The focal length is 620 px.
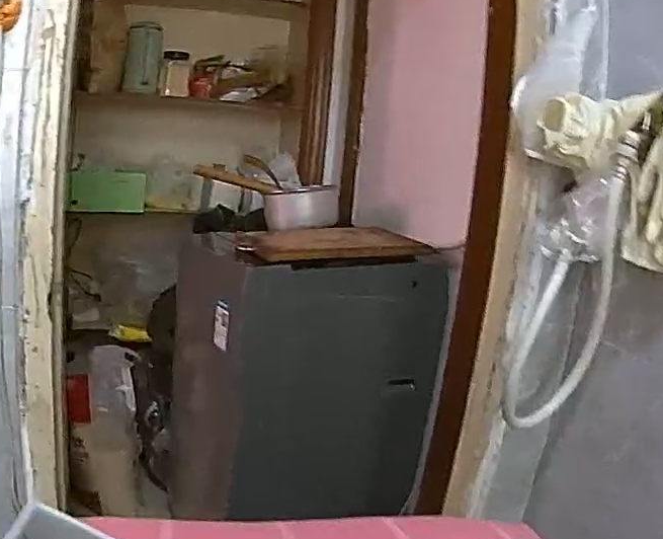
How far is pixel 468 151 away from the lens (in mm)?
1395

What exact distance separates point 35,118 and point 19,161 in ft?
0.189

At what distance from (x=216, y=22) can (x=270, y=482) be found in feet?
5.079

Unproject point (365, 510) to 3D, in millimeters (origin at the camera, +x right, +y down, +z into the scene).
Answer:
(91, 565, 1412)

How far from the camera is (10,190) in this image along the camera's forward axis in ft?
2.257

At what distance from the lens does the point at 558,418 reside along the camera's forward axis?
102.1 cm

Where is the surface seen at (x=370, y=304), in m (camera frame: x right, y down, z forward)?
(0.083, 0.073, 1.327)

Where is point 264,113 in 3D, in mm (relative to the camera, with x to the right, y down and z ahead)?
(-219, -551, 2155)

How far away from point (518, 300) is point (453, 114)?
2.093 ft

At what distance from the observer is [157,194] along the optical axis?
6.413 ft

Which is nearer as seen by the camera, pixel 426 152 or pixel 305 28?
pixel 426 152

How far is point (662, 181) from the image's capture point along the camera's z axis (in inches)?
29.64

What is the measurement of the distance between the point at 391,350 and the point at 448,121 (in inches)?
22.38

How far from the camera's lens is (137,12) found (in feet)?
6.338

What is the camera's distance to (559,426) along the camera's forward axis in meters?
1.014

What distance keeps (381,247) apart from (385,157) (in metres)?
0.534

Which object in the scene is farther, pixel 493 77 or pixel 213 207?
pixel 213 207

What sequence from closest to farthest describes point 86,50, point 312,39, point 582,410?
point 582,410, point 86,50, point 312,39

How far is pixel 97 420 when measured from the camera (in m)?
1.609

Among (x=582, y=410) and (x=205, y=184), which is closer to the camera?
(x=582, y=410)

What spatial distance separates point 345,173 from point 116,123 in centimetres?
76.4

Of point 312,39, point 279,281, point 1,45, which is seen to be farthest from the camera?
point 312,39

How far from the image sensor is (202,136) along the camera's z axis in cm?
208.5
